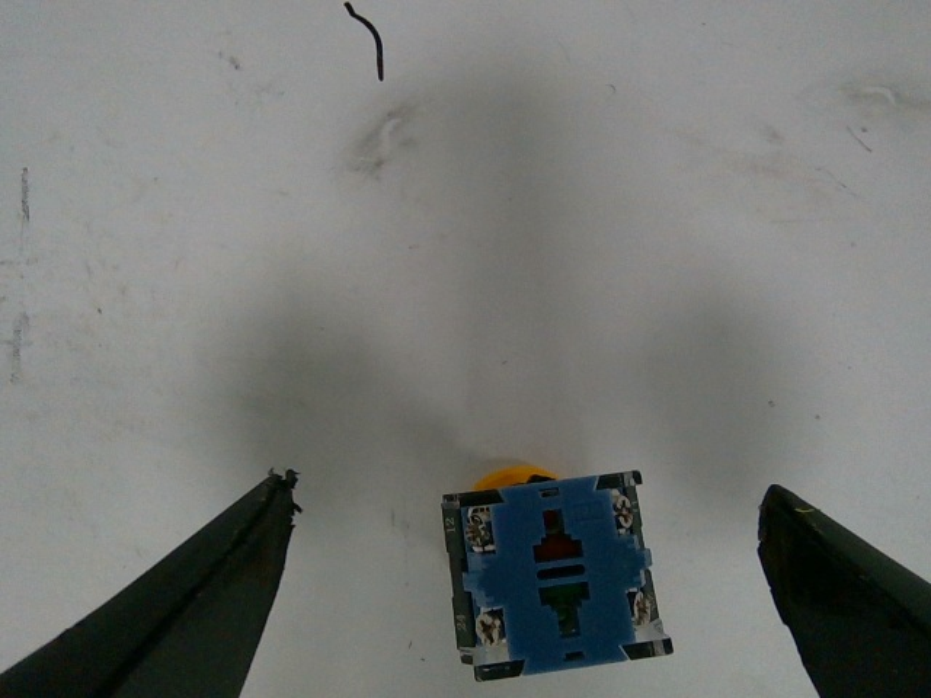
> How far away does the blue block @ <553, 575> sit from the point where this was shot?
A: 0.049m B: 0.098m
B: 0.098m
> vertical offset of the blue block @ <553, 575> from the tool axis in the gripper's own frame?
0.012m down
